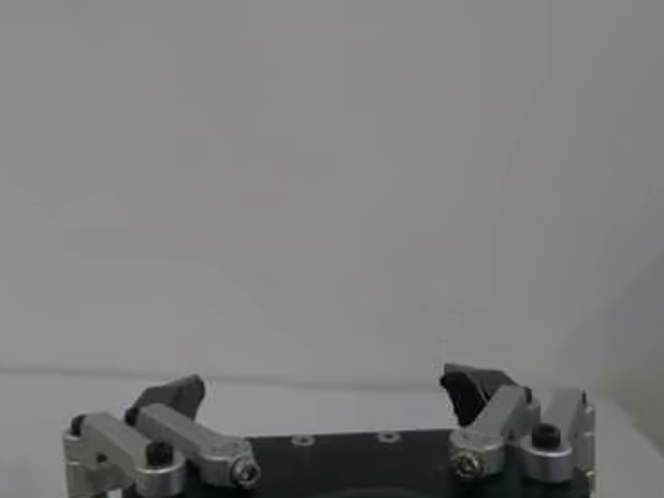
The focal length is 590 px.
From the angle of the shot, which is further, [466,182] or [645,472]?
[466,182]

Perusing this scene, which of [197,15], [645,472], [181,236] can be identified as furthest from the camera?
[181,236]

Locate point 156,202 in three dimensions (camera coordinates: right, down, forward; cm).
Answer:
(-16.7, -4.4, 54.6)

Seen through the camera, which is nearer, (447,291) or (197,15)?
(197,15)

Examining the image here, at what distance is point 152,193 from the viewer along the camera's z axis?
1.784ft

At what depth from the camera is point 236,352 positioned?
58.1 centimetres

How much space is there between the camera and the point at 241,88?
20.42 inches

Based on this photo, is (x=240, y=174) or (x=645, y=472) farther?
(x=240, y=174)

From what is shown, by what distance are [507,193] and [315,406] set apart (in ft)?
0.854

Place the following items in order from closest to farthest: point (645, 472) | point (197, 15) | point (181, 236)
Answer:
point (645, 472) → point (197, 15) → point (181, 236)

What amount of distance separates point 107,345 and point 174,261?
4.56 inches

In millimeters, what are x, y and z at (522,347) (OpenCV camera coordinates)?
(179, 93, 571)

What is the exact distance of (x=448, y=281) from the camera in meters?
0.557

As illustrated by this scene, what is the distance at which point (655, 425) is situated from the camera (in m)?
0.582

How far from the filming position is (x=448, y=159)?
53.0 cm

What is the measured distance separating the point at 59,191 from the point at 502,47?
42.2 centimetres

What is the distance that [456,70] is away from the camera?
1.679 ft

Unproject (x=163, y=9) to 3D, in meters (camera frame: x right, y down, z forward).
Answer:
(-0.148, -0.209, 0.503)

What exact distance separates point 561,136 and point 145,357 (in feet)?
1.458

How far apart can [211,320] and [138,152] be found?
17.5 cm

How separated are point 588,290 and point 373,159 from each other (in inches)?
9.11

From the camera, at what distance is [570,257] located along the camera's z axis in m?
0.549

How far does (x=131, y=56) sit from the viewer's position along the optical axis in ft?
1.683
